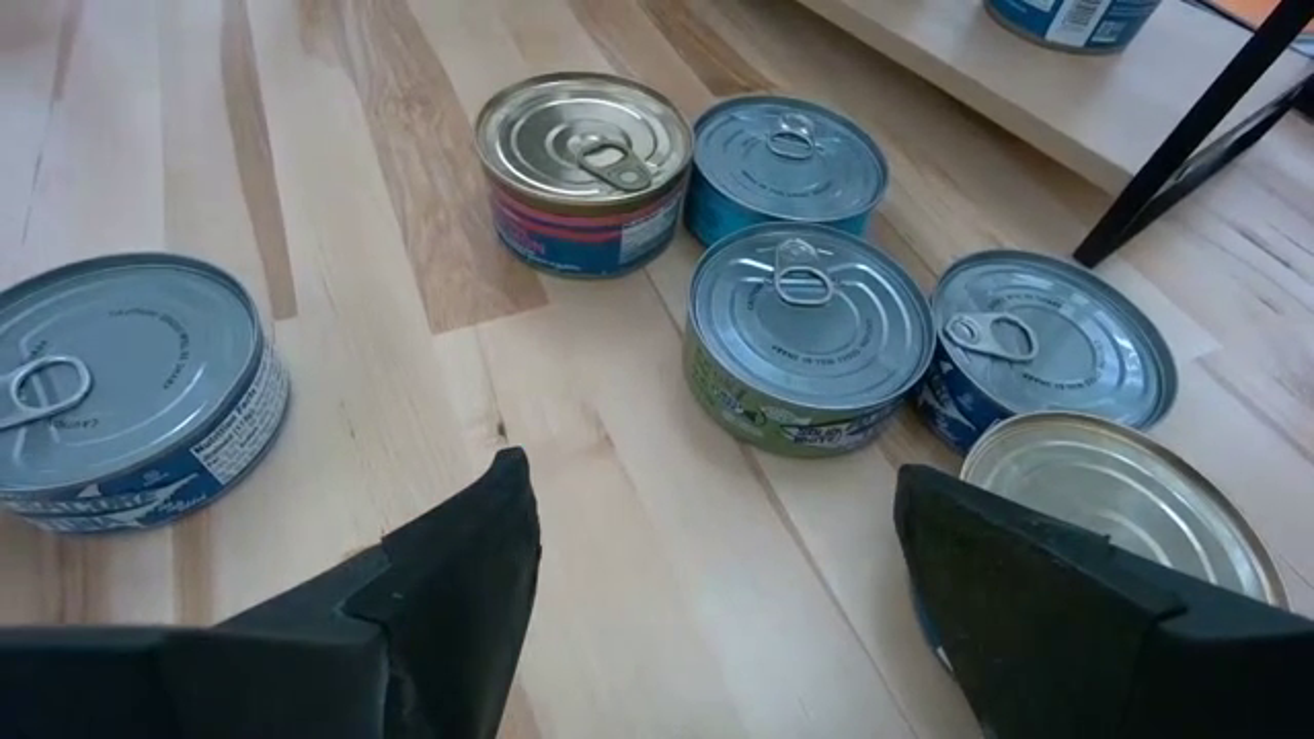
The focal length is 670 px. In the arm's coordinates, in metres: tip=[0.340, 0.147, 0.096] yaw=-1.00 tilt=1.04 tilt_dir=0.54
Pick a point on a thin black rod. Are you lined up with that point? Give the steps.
Thin black rod: pixel (1212, 124)
Going straight down, the gripper lands at: (685, 660)
Gap right in the image ~ 0.191 m
Gap up in the image ~ 0.172 m
Image right, in the arm's axes = (cos(yaw), sin(yaw)) = (cos(-1.00), sin(-1.00)) = (0.540, -0.841)
Image up, in the arm's axes = (-sin(yaw), cos(yaw)) = (0.841, 0.540)
Move = gap right * image right + gap up * image up = 0.191 * (0.540, -0.841) + 0.172 * (0.841, 0.540) = (0.248, -0.068) m
New position = tip + move = (0.340, 0.147) + (0.248, -0.068) = (0.588, 0.079) m
Length of the move = sqrt(0.248**2 + (-0.068)**2) = 0.257 m
Lined up (within 0.02 m)? 0.257 >= 0.02, so no
